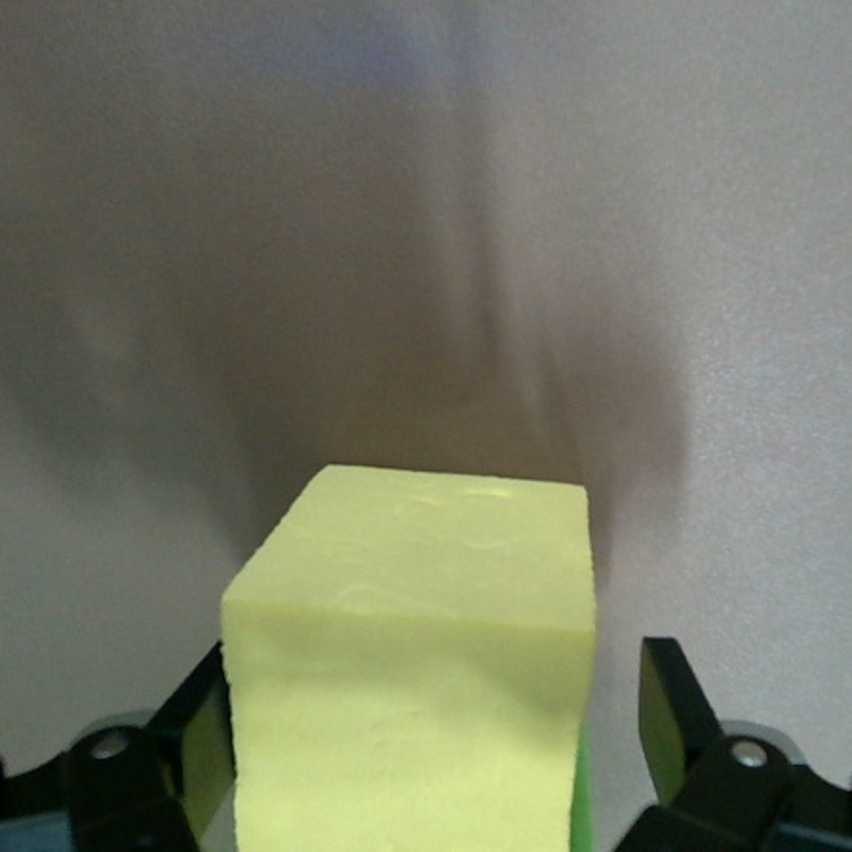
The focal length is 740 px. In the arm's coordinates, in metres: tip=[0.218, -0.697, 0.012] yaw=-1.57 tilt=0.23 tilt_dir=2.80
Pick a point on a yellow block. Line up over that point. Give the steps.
Yellow block: at (409, 672)
Going straight down, the gripper lands at: (452, 682)
Offset right in the image ≈ -0.001 m
Offset up in the image ≈ 0.030 m
Image right, in the arm's axes = (cos(yaw), sin(yaw)) = (cos(-1.57), sin(-1.57)) = (0.001, -1.000)
Image up, in the arm's axes = (-sin(yaw), cos(yaw)) = (1.000, 0.001)
Move = offset right × image right + offset up × image up = -0.001 × (0.001, -1.000) + 0.030 × (1.000, 0.001) = (0.030, 0.001) m
New position = tip + move = (0.218, -0.697) + (0.030, 0.001) = (0.248, -0.696) m
Distance to move = √(0.030² + 0.001²) = 0.030 m
Lined up to begin with (within 0.02 m)? 0.030 ≥ 0.02, so no
